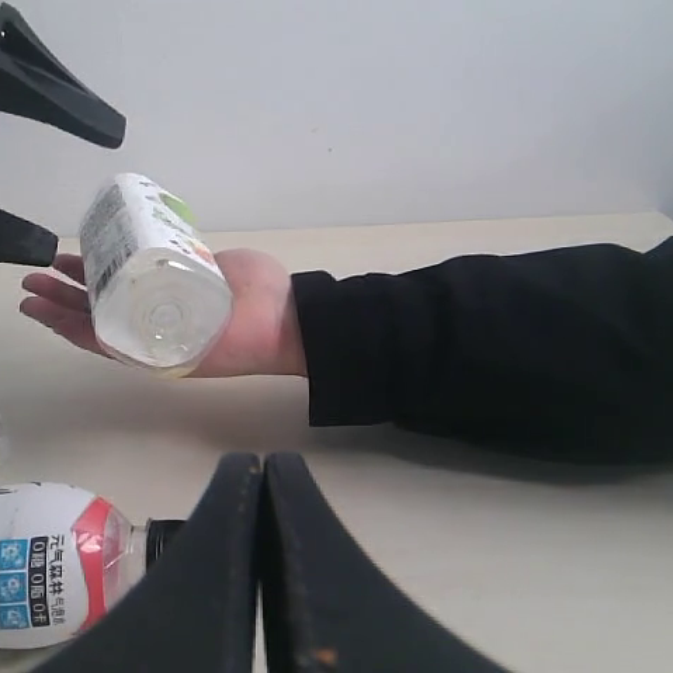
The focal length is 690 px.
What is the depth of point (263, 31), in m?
0.60
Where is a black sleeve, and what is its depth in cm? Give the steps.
Location: (566, 354)
Endpoints: (501, 257), (518, 450)
Apparent size = sqrt((518 - 501)^2 + (450 - 257)^2) = 194 px
True size: about 10.3 cm
Depth = focal length * true size / apparent size = 690 * 10.3 / 194 = 36.6 cm
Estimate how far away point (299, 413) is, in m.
0.45
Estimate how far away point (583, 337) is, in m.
0.34
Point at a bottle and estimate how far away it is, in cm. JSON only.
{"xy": [158, 288], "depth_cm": 28.4}
